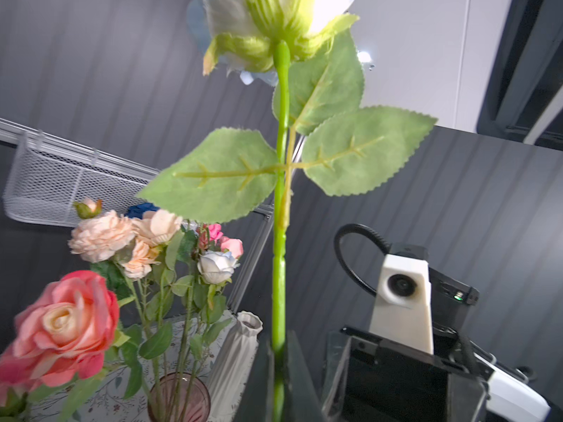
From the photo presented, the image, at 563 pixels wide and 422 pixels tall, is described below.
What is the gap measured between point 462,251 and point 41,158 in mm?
996

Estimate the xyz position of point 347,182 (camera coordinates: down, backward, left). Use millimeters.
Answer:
(-10, -89, -25)

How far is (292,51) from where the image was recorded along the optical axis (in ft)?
0.311

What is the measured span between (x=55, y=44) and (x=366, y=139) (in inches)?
23.00

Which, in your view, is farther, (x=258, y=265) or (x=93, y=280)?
(x=258, y=265)

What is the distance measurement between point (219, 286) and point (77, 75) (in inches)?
18.00

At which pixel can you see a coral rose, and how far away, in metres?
(62,325), 0.175 metres

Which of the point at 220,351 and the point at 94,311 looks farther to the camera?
the point at 220,351

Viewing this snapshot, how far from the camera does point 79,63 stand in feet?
1.427

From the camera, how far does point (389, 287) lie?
0.192 metres

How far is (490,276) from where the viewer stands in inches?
25.11

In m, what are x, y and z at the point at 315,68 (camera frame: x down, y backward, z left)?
(-0.056, -0.100, -0.014)

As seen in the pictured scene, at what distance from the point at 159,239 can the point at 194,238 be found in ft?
0.287

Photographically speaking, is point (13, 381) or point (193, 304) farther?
point (193, 304)

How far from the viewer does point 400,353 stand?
0.626 ft

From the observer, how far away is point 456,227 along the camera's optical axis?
0.691 meters

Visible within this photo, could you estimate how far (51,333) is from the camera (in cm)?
17.2

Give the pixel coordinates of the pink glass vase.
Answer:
(179, 398)

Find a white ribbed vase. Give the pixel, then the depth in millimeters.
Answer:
(234, 358), 572 millimeters

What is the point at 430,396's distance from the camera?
0.181 meters
